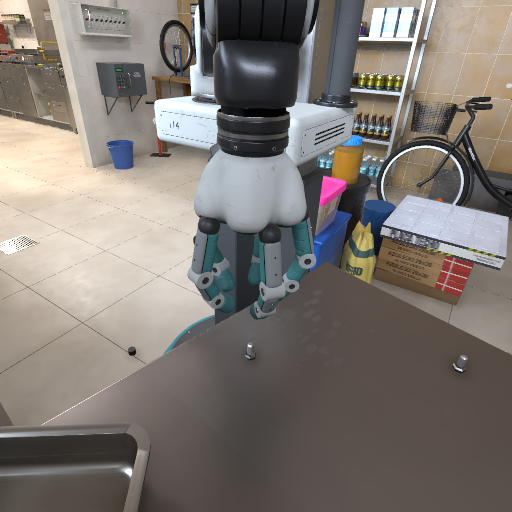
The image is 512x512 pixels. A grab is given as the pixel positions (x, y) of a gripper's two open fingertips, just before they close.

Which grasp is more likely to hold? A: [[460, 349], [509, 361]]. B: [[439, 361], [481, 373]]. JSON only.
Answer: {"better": "B", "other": "misses"}

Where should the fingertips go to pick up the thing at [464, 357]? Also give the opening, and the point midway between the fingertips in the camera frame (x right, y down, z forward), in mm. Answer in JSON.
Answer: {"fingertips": [[435, 359], [485, 375]], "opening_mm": 54, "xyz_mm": [244, 133, 405]}

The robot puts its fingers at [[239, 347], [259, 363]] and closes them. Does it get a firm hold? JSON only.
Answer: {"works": true}

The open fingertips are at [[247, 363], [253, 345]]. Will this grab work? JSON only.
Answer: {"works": true}

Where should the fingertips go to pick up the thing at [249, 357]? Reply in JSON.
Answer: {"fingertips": [[230, 348], [270, 362]]}

